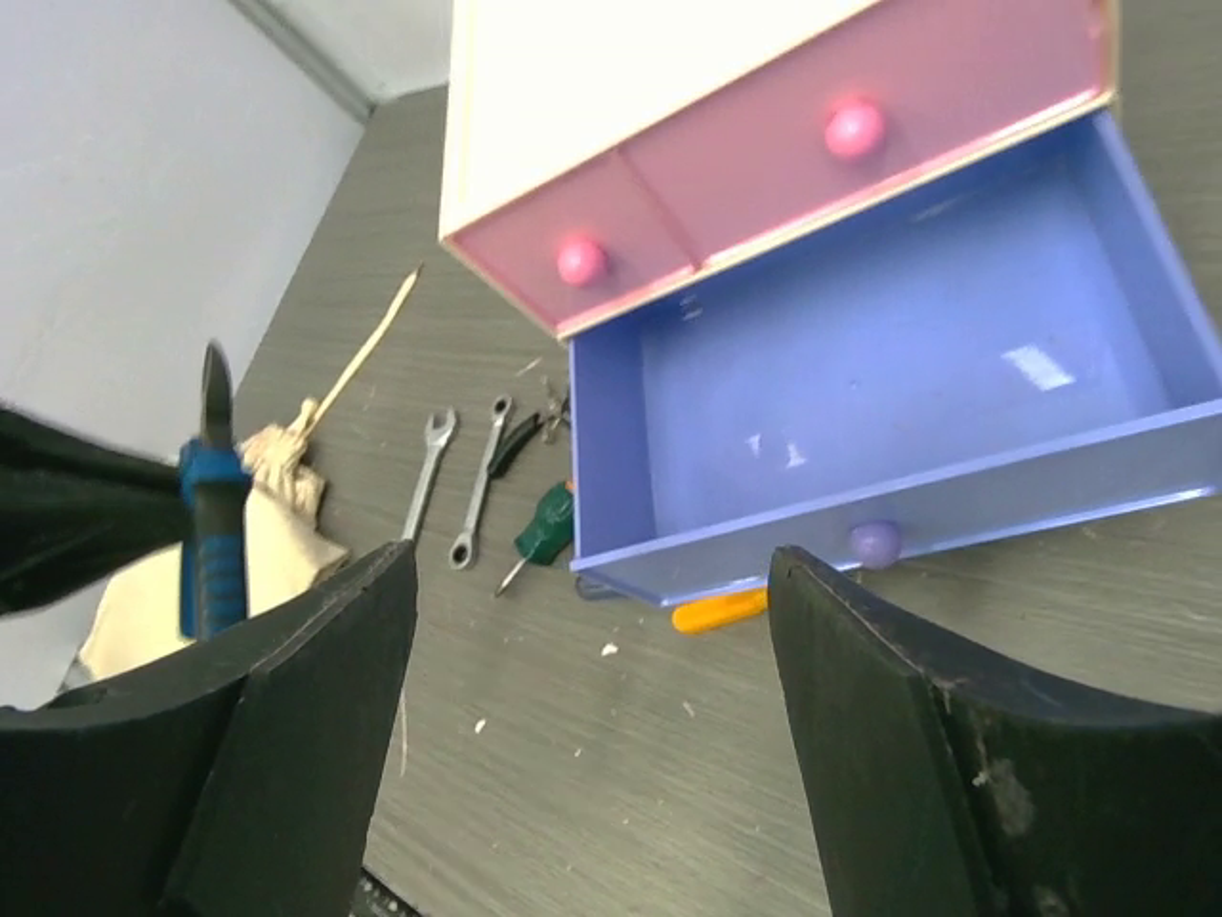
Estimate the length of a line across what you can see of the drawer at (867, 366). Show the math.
Real size ~ 22.9 cm
Opposite edges: (573, 432), (1193, 294)
Size in pixels = sqrt((1193 - 573)**2 + (432 - 294)**2) = 635 px
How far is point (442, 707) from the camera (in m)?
0.52
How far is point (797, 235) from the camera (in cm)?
29.8
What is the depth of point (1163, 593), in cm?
32.3
